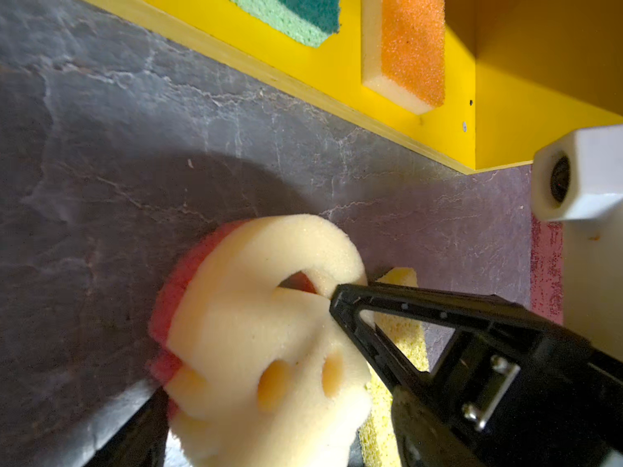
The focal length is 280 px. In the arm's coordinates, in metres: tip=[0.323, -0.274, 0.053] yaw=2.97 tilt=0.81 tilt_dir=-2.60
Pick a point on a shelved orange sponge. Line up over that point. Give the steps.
Shelved orange sponge: pixel (403, 29)
Spot straight below the gripper: (278, 405)
Offset right in the picture ~ 0.102 m
Offset up in the picture ~ 0.175 m
Picture right, in the arm's axes = (cos(yaw), sin(yaw)) = (cos(2.97), sin(2.97)) = (-0.985, 0.171)
Picture up, in the arm's axes = (-sin(yaw), cos(yaw)) = (-0.171, -0.985)
Move = offset right * picture right + offset up * picture up = 0.102 * (-0.985, 0.171) + 0.175 * (-0.171, -0.985) = (-0.130, -0.155) m
Goal = tip + move = (0.323, -0.274) + (-0.130, -0.155) = (0.193, -0.429) m
Distance to move = sqrt((-0.130)**2 + (-0.155)**2) = 0.202 m
Lined up before moving (within 0.02 m)? 0.202 >= 0.02, so no
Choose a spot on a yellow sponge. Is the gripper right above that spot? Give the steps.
Yellow sponge: pixel (384, 465)
Spot straight below the gripper: (278, 405)
Offset right in the picture ~ 0.113 m
Offset up in the picture ~ -0.083 m
Picture right, in the arm's axes = (cos(yaw), sin(yaw)) = (cos(2.97), sin(2.97)) = (-0.985, 0.171)
Picture up, in the arm's axes = (-sin(yaw), cos(yaw)) = (-0.171, -0.985)
Move = offset right * picture right + offset up * picture up = 0.113 * (-0.985, 0.171) + (-0.083) * (-0.171, -0.985) = (-0.097, 0.101) m
Goal = tip + move = (0.323, -0.274) + (-0.097, 0.101) = (0.226, -0.173) m
Distance to move = sqrt((-0.097)**2 + 0.101**2) = 0.140 m
Lined up (within 0.02 m)? 0.140 >= 0.02, so no
